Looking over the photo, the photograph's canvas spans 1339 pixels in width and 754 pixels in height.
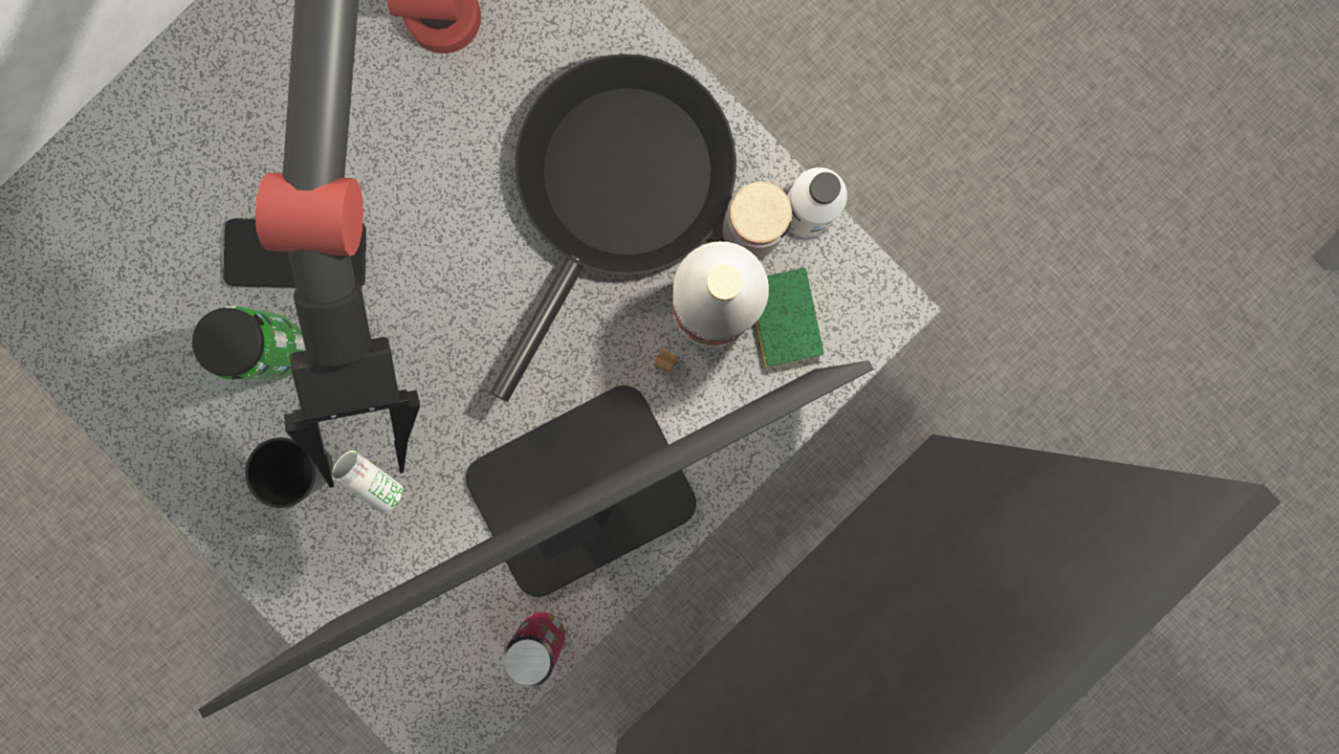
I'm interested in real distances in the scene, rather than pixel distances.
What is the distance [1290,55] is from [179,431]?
2007mm

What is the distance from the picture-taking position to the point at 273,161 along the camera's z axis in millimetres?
1329

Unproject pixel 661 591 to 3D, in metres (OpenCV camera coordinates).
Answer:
(-0.015, 0.393, 2.173)

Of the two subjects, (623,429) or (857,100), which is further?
(857,100)

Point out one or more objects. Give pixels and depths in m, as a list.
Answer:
- monitor [551, 478]: 1.314 m
- bottle [816, 201]: 1.175 m

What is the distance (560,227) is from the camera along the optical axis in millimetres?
1317

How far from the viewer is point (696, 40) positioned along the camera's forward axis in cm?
218.8

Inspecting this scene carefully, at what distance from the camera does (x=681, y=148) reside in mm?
1325

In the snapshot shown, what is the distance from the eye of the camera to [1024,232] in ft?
7.159

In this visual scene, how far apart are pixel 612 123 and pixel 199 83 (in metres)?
0.465

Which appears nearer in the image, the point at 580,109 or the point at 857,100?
the point at 580,109

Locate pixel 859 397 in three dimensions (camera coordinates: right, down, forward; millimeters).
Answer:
(348, 38, 2178)

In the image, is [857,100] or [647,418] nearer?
[647,418]

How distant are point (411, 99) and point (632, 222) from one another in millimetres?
283

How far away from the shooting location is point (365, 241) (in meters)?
1.324

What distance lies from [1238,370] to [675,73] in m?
1.401

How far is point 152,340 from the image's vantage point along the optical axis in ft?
4.352

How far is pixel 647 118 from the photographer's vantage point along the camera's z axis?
1.326m
